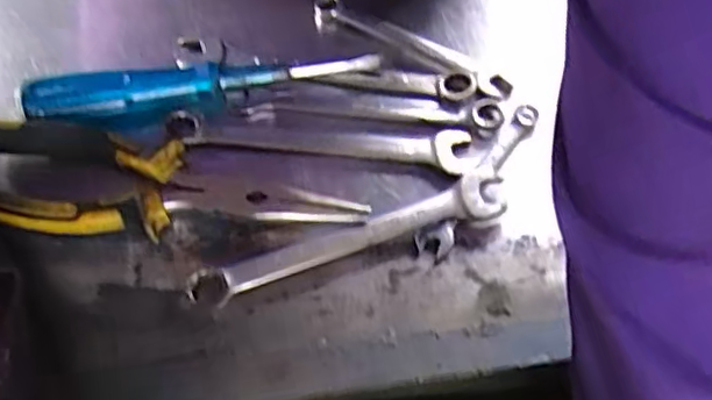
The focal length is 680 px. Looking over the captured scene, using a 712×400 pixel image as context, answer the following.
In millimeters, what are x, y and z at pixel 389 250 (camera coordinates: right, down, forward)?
(17, 26, 352)

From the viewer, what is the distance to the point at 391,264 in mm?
347

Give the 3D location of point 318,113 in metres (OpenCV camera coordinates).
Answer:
(-0.022, -0.049, 0.387)

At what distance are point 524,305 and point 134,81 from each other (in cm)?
23.4

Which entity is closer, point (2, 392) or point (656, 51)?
point (656, 51)

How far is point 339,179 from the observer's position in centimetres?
36.8

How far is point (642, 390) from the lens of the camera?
0.228m

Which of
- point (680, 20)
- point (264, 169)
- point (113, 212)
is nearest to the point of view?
point (680, 20)

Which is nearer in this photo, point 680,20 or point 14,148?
point 680,20

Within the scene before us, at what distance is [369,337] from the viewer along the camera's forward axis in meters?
0.329

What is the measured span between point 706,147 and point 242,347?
0.738ft

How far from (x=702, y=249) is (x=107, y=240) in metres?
0.273

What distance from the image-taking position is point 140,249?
0.345 metres

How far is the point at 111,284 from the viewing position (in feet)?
1.102

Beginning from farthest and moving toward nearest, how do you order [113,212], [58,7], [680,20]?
[58,7], [113,212], [680,20]

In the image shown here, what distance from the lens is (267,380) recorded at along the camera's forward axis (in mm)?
319

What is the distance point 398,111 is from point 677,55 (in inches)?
8.67

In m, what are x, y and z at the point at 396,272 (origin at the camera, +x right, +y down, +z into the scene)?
(0.020, 0.037, 0.345)

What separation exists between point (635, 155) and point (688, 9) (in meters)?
0.041

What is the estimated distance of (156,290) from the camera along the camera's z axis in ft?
1.104

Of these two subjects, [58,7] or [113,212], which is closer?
[113,212]

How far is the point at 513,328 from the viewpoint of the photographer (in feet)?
1.090

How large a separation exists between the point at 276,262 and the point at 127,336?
7.9cm
